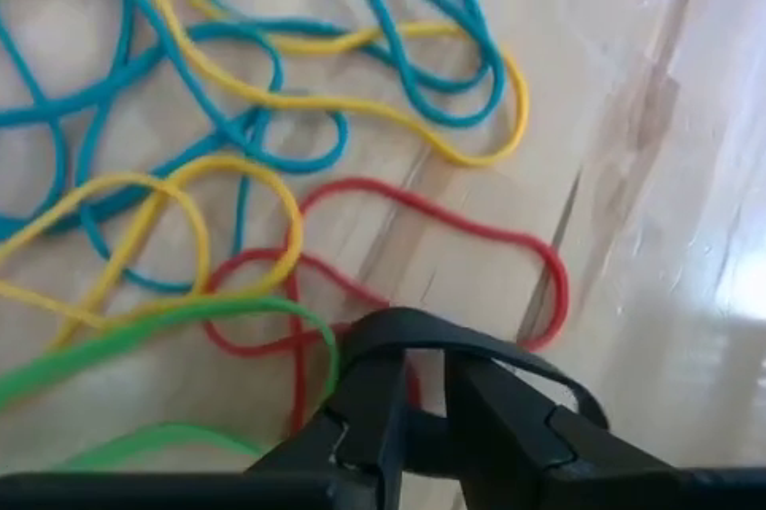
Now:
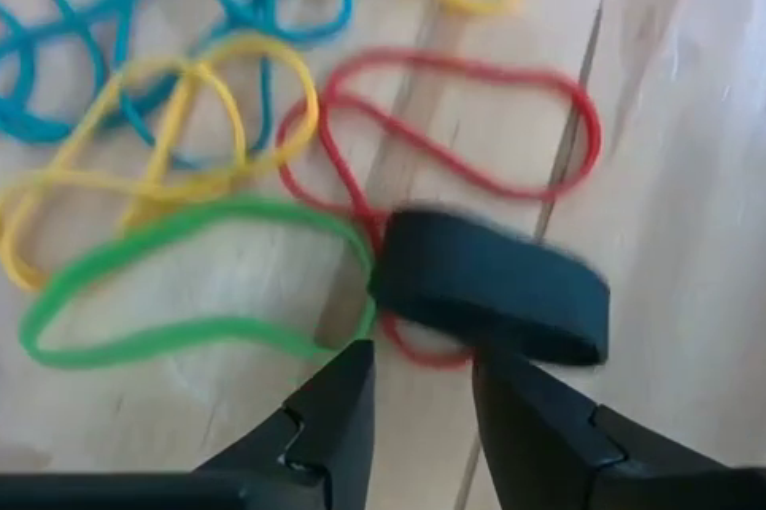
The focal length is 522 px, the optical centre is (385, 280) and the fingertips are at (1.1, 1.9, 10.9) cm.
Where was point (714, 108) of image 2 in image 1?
[667, 291]
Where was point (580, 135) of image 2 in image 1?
[549, 299]
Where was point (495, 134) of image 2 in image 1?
[470, 283]
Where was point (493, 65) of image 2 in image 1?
[476, 220]
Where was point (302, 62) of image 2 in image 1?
[287, 191]
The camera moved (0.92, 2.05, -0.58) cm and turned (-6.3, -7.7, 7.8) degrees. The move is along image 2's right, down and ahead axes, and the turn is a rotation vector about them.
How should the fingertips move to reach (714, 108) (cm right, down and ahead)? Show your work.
Match in image 1: (667, 291)
Lens distortion: small
With the camera's turn undone = (667, 291) rotated by (6.3, 7.7, -7.8) degrees = (763, 185)
Parallax in y = 185 − 108 = 77 px
Pixels from centre = 185 − 280 = -95 px
Depth = (focal length × move down − pixels from centre × move ahead) / parallax = (522 × 2.05 − (-95) × (-0.58)) / 77 = (1070.1 − 55.1) / 77 = 1015 / 77 = 13.2 cm
Right of the camera ≈ 8.5 cm
Down from the camera ≈ -4.4 cm
From the fingertips = (right, down, depth) − fingertips = (8.5, -4.4, 13.2) − (1.1, 1.9, 10.9) = (7.4, -6.3, 2.3) cm
Between the fingers? no
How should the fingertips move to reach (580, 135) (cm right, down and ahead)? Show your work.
Match in image 1: (549, 299)
Lens distortion: small
With the camera's turn undone = (549, 299) rotated by (6.3, 7.7, -7.8) degrees = (628, 212)
Parallax in y = 212 − 135 = 77 px
Pixels from centre = 212 − 280 = -68 px
Depth = (focal length × move down − pixels from centre × move ahead) / parallax = (522 × 2.05 − (-68) × (-0.58)) / 77 = (1070.1 − 39.44) / 77 = 1030.66 / 77 = 13.4 cm
Right of the camera = (x − centre x) × depth / focal length = (580 − 385) × 13.4 / 522 = 5.0 cm
Down from the camera = (y − centre y) × depth / focal length = (135 − 280) × 13.4 / 522 = -3.7 cm
From the fingertips = (right, down, depth) − fingertips = (5.0, -3.7, 13.4) − (1.1, 1.9, 10.9) = (3.9, -5.6, 2.5) cm
Between the fingers? no
